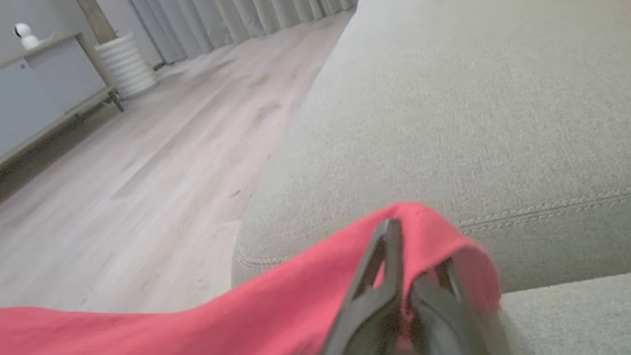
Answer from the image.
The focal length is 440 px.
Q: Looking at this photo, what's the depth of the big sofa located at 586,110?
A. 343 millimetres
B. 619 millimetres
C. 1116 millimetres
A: A
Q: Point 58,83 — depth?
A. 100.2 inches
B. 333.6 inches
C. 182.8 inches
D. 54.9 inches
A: A
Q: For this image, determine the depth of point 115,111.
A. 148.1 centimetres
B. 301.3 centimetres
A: B
